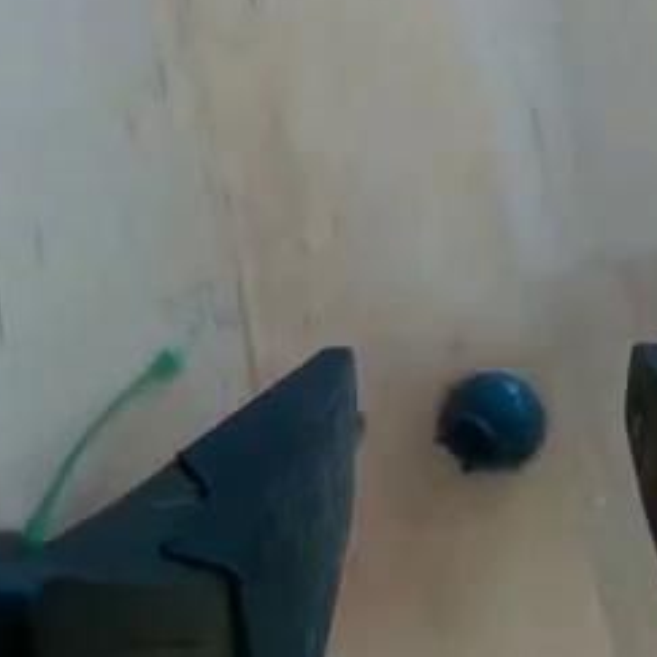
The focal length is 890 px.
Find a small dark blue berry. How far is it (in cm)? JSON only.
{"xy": [496, 415], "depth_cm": 13.1}
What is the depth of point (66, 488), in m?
0.139
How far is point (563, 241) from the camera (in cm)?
13.6
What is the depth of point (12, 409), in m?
0.142
